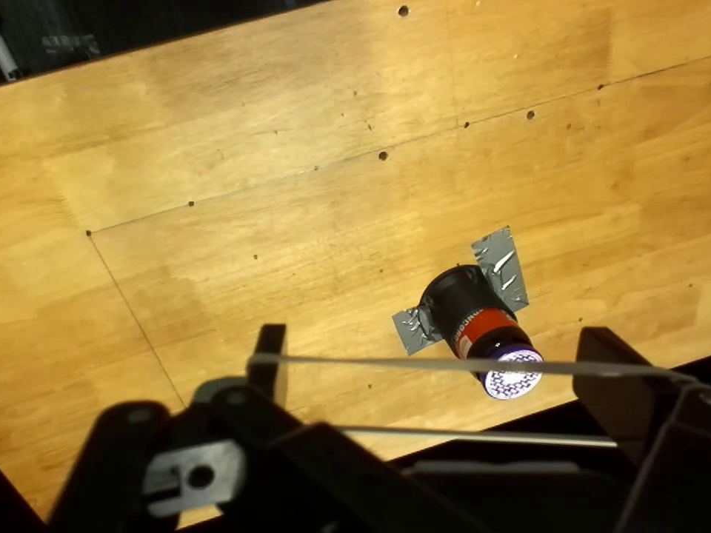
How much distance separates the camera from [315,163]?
1.807 feet

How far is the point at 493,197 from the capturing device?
0.620m

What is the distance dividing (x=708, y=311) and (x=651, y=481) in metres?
0.828

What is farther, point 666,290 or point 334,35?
point 666,290

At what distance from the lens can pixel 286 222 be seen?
57.4 cm

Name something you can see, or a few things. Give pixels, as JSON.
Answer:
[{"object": "pale rubber band", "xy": [372, 362]}]

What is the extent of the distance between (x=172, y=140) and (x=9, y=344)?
29.2 cm

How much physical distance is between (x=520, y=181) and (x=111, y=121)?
42.9cm

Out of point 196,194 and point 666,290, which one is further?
point 666,290

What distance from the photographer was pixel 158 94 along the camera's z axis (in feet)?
1.587

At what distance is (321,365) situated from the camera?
677 millimetres

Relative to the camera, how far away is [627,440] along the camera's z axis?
0.450 feet

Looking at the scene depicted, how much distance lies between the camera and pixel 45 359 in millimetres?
588

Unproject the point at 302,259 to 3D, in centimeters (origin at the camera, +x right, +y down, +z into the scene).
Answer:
(-5.9, -0.8, 60.1)

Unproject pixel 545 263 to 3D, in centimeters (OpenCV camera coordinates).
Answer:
(23.3, -0.4, 68.0)

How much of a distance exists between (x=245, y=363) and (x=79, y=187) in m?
0.274

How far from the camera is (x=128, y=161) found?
0.505m

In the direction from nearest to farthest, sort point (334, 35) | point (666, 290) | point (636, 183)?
point (334, 35) → point (636, 183) → point (666, 290)
